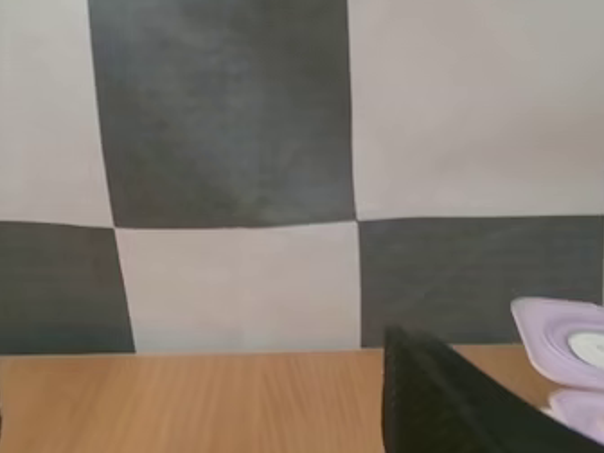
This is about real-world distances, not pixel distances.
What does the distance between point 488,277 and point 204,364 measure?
0.18 meters

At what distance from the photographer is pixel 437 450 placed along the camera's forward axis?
93 mm

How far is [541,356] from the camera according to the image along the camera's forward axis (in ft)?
0.97

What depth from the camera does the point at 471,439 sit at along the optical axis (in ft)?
0.27

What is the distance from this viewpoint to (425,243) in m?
0.44

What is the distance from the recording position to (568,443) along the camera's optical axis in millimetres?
79

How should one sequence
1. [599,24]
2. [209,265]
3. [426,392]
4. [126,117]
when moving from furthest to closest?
1. [209,265]
2. [126,117]
3. [599,24]
4. [426,392]

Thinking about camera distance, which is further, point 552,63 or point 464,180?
point 464,180

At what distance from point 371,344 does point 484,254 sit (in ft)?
0.30

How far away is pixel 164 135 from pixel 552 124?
22.6cm

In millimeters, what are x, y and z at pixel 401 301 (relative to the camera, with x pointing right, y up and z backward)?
(63, -46, -452)

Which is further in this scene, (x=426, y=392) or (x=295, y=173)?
(x=295, y=173)

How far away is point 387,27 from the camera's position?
0.38 m

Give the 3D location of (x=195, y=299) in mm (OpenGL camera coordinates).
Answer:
(-69, -46, -452)

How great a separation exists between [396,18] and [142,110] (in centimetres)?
15.4

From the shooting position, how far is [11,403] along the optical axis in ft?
1.35

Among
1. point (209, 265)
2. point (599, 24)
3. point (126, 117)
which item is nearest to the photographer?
point (599, 24)

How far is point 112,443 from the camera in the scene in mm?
379

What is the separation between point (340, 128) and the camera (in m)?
0.41

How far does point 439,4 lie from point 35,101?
0.787ft

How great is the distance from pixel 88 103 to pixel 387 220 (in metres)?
0.19

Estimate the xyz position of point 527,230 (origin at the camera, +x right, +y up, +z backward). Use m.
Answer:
(0.138, -0.002, -0.440)

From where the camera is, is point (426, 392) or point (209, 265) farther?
point (209, 265)
